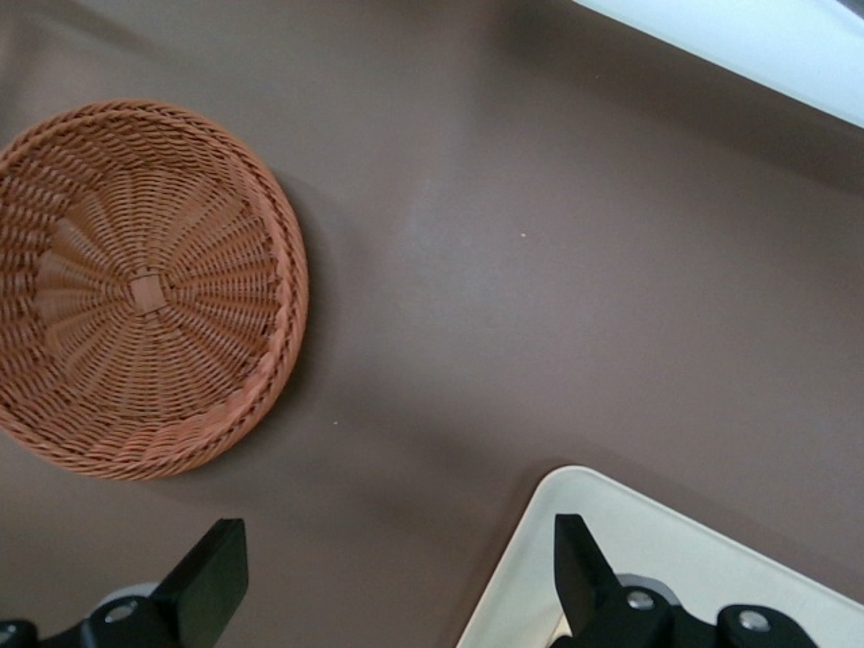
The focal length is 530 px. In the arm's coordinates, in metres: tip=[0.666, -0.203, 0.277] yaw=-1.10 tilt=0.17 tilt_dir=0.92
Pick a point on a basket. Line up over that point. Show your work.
Basket: pixel (149, 292)
Where the gripper would land: (444, 389)
Error right in the picture ≈ -0.250 m
Error up in the picture ≈ 0.085 m
Picture right, in the arm's axes = (cos(yaw), sin(yaw)) = (cos(-1.10), sin(-1.10)) = (0.454, -0.891)
Picture up, in the arm's axes = (-sin(yaw), cos(yaw)) = (0.891, 0.454)
Move = error right · picture right + error up · picture up = -0.250 · (0.454, -0.891) + 0.085 · (0.891, 0.454) = (-0.038, 0.261) m
New position = tip + move = (0.666, -0.203) + (-0.038, 0.261) = (0.628, 0.058) m
Length of the move = √((-0.038)² + 0.261²) = 0.264 m
Lined up before the move (within 0.02 m)? 0.264 ≥ 0.02, so no
